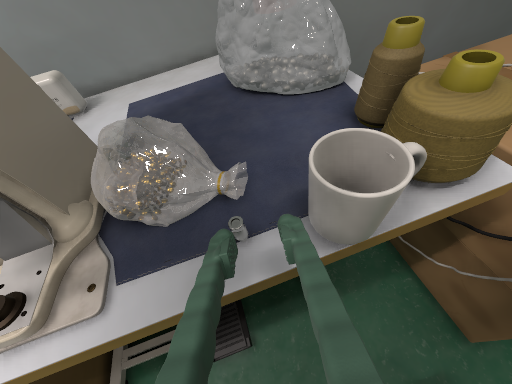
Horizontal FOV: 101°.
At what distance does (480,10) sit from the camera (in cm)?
85.9

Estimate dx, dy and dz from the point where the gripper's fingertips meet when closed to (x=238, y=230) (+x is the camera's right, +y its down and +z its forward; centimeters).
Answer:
(-2.0, 0.4, 5.2)

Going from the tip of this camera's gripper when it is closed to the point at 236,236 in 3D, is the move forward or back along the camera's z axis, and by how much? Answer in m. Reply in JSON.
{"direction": "forward", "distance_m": 0.063}

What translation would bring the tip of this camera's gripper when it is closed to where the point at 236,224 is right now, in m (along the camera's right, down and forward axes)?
(-0.022, -0.002, 0.055)

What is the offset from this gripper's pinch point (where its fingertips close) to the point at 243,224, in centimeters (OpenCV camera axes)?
(-1.5, -0.2, 5.5)

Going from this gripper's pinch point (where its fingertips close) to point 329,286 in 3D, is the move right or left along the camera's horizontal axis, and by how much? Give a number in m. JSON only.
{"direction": "right", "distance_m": 0.028}

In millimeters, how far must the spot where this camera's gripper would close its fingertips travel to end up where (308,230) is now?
98

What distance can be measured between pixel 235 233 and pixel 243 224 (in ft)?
0.044

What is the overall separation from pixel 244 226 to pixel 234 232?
0.041 feet

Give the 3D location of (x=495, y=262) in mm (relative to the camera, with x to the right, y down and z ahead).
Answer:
(600, 177, 526)

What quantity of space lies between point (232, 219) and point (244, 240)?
0.036 m

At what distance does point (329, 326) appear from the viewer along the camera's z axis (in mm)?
67

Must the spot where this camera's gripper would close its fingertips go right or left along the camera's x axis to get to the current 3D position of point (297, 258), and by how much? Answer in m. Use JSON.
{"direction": "right", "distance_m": 0.021}

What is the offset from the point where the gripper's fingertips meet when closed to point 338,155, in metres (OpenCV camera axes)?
(0.085, -0.075, 0.050)

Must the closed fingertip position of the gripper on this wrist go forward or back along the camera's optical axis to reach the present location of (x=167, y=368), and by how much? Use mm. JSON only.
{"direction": "back", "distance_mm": 104}

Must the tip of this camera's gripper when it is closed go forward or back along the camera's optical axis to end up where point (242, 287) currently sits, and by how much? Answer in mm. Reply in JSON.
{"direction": "forward", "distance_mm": 51}

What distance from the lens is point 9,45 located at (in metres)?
0.537

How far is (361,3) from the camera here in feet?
2.330

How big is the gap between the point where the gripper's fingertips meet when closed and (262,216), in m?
0.099

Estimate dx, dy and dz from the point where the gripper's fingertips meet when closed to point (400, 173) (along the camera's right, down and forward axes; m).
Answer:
(0.121, -0.052, 0.008)
